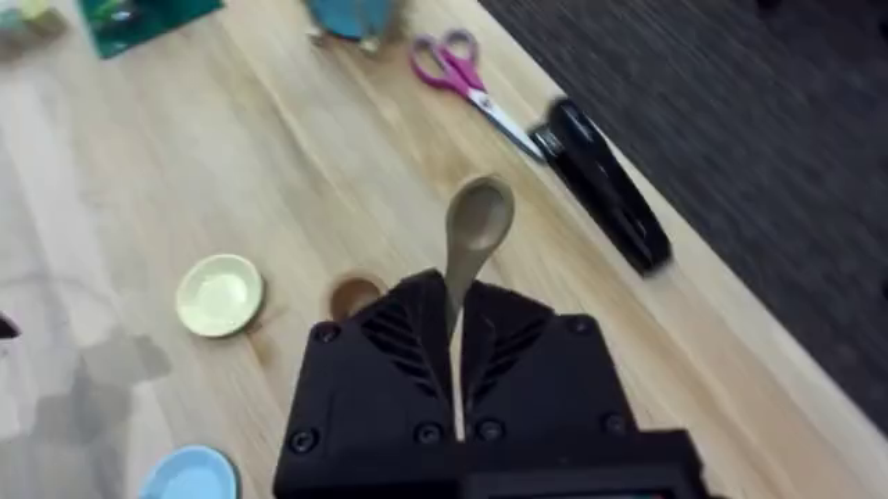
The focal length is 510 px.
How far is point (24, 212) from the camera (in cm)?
52.8
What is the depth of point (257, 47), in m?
0.596
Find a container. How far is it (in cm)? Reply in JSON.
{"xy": [353, 294], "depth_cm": 43.6}
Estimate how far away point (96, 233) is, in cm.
51.5
